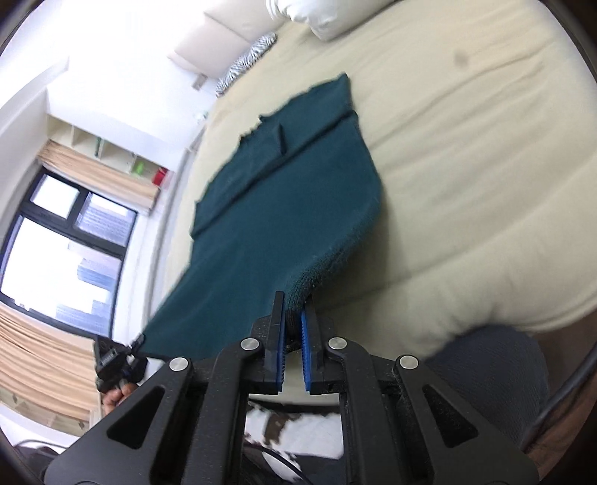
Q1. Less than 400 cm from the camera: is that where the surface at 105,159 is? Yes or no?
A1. Yes.

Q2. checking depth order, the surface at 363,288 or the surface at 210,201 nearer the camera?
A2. The surface at 363,288.

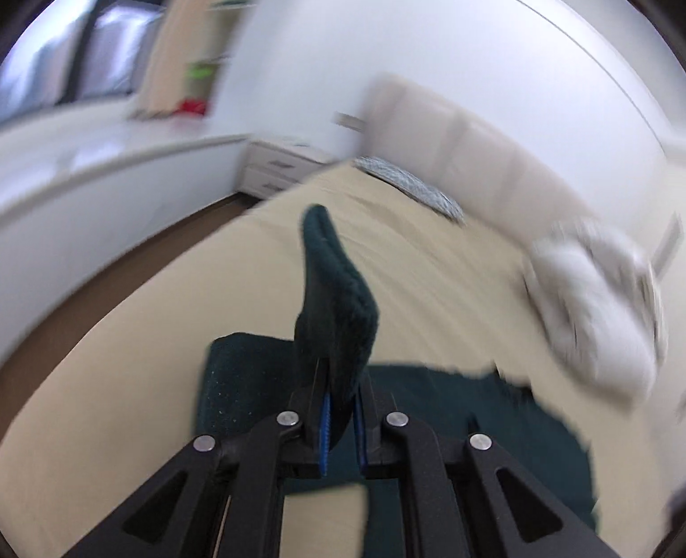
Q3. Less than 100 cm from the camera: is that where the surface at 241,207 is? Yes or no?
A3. No.

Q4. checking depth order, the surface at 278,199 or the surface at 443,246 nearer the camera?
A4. The surface at 278,199.

